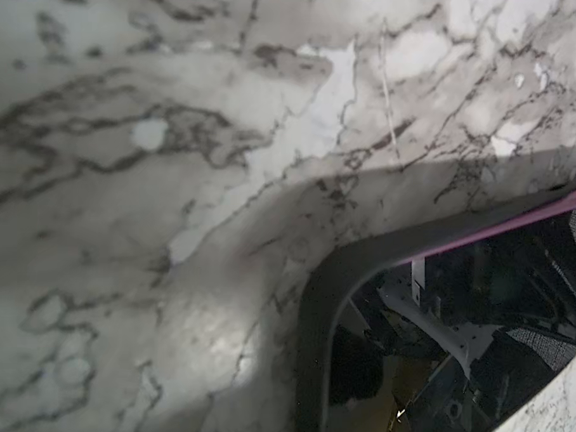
Prompt: How far away does the point at <358, 245> sit from the point where this was shot?
a: 1.7 inches
b: 2.5 inches
c: 3.6 inches
Response: c: 3.6 inches

Prompt: The point at <315, 250> or the point at <81, 263>: which one is nearer the camera?
a: the point at <81, 263>
b: the point at <315, 250>
Response: a: the point at <81, 263>

Prompt: What is the true 3D distance from the point at <566, 85> to the point at <351, 231>?
a: 3.7 inches
b: 2.2 inches
Response: a: 3.7 inches

Prompt: The point at <551, 271> is how far from the camera?
a: 1.1 inches
b: 0.5 inches
c: 4.9 inches
d: 2.4 inches
Response: c: 4.9 inches

Prompt: How far away does the point at <351, 231> sit from the point where this was shot?
a: 6.8 inches
b: 3.6 inches
Response: b: 3.6 inches

Prompt: Where along the depth axis is the point at <167, 429>, counting from the camera?
a: 3.2 inches
b: 1.6 inches
Response: a: 3.2 inches

